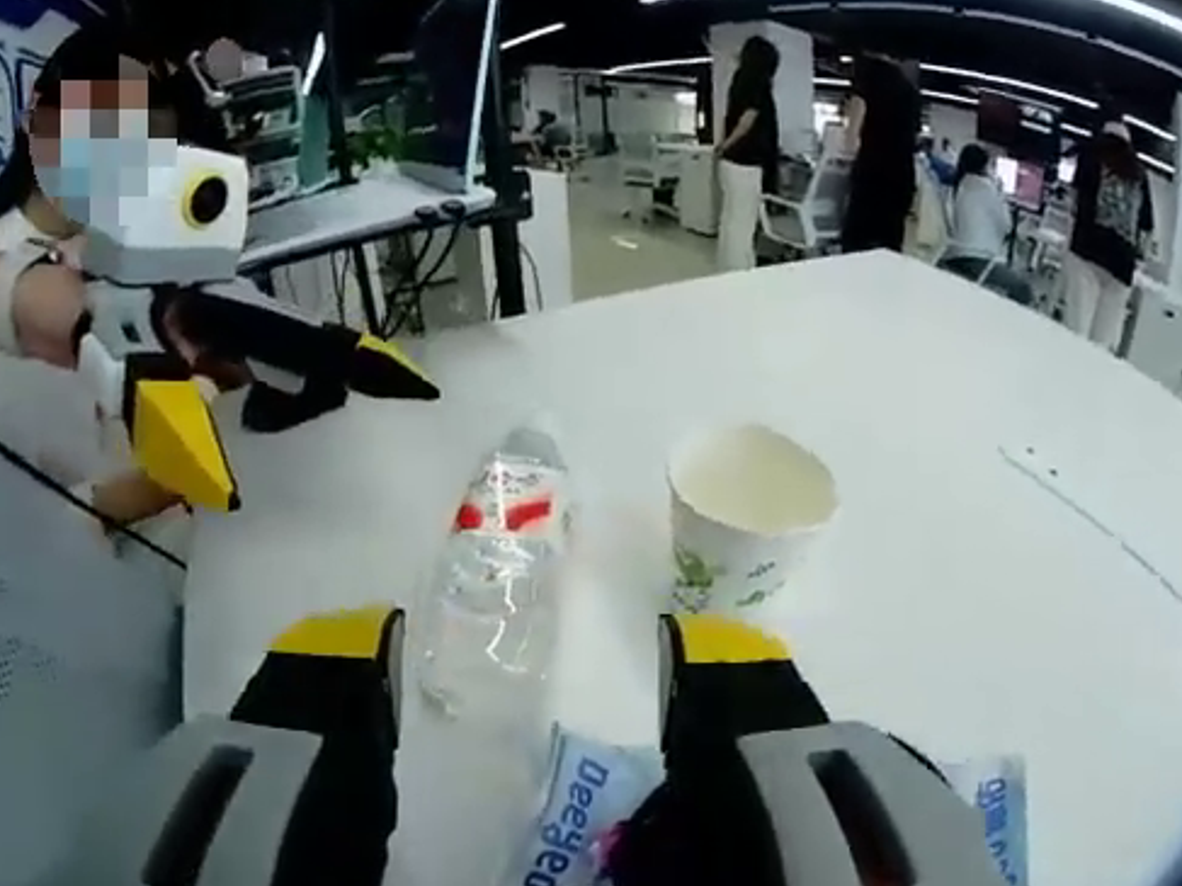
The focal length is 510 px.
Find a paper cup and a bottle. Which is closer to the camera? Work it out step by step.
Paper cup: at (756, 501), depth ≈ 20.2 cm
Bottle: at (486, 625), depth ≈ 17.4 cm
Compare the depths: 17.4 < 20.2
Closer: bottle
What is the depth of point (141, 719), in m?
0.157
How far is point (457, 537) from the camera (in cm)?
21.5
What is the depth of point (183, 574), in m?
0.257
